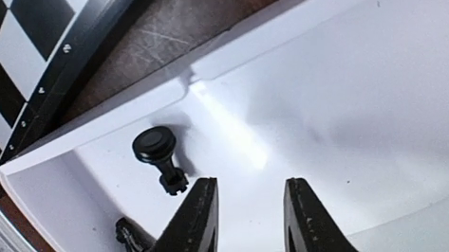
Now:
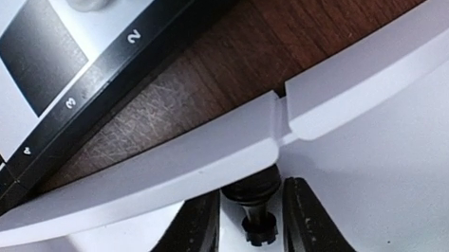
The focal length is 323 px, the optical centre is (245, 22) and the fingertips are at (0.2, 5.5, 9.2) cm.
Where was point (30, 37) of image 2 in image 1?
out of view
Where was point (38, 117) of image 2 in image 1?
[46, 62]
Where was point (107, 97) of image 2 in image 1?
[92, 41]
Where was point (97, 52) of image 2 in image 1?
[80, 6]
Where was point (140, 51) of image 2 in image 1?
[110, 3]
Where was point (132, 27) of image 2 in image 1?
out of view
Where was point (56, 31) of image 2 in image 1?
out of view
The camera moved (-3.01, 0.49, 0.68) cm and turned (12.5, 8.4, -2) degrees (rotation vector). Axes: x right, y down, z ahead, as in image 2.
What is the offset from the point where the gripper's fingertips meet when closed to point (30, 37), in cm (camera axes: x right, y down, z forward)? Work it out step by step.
Same point in image 1: out of view, so can't triangulate
Depth by eye ~ 8.9 cm
Right of the camera ~ -7.0 cm
Down from the camera ~ 0.5 cm
From the fingertips = (right, down, depth) - fingertips = (-7.0, 0.5, 8.9) - (0.2, 5.5, 9.2) = (-7.2, -5.0, -0.3) cm
Would the fingertips close on that exact spot? no
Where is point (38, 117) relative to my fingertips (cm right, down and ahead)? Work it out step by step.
Same point in image 1: (46, 62)
Lens distortion: large, but it mostly cancels out here
With the camera's turn undone = (46, 62) rotated by (-12.5, -8.4, 2) degrees = (-43, 137)
Disparity in x = -43 - 38 = -81 px
Pixels from centre = -43 - 245 = -288 px
Depth = (focal length * move right - pixels from centre * move ahead) / disparity = (323 * (-3.01) - (-288) * 0.68) / (-81) = (-972.23 - (-195.84)) / (-81) = -776.39 / (-81) = 9.6 cm
Right of the camera ~ -7.4 cm
Down from the camera ~ 3.4 cm
From the fingertips = (right, down, depth) - fingertips = (-7.4, 3.4, 9.6) - (0.2, 5.5, 9.2) = (-7.6, -2.1, 0.4) cm
Would the fingertips close on that exact spot? no
